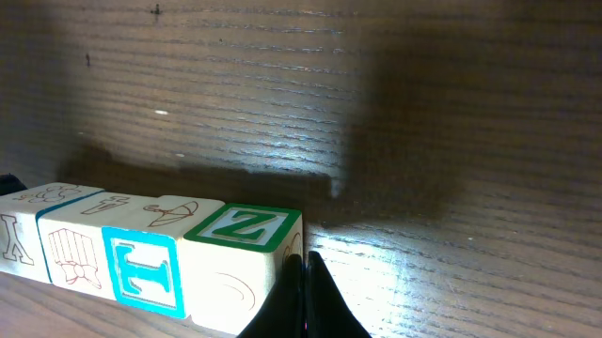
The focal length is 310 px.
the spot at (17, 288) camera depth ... 7 inches
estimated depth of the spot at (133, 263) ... 4 inches
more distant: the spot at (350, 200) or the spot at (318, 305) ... The spot at (350, 200)
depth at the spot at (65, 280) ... 4 inches
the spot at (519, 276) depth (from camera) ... 4 inches
